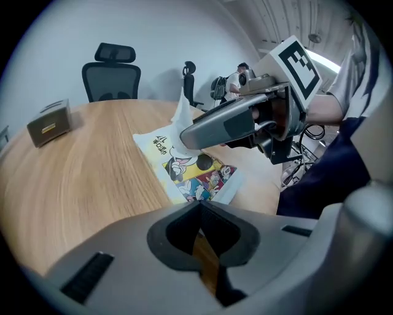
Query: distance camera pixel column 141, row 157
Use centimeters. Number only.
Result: 14
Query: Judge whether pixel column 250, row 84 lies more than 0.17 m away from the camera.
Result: no
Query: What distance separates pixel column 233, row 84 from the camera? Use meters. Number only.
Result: 1.20
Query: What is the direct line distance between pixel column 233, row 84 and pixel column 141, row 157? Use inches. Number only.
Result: 66
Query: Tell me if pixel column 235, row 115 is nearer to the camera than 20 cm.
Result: yes
